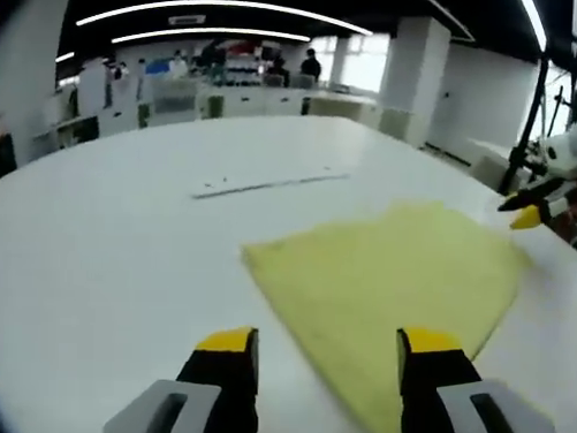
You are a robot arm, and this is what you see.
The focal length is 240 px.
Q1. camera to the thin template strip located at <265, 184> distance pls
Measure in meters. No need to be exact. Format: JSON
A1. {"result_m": 0.39}

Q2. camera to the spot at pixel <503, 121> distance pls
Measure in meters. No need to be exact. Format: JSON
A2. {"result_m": 2.86}

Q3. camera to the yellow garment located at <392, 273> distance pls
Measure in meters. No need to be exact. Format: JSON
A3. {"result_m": 0.23}

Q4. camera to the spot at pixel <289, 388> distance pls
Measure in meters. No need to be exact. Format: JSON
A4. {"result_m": 0.14}

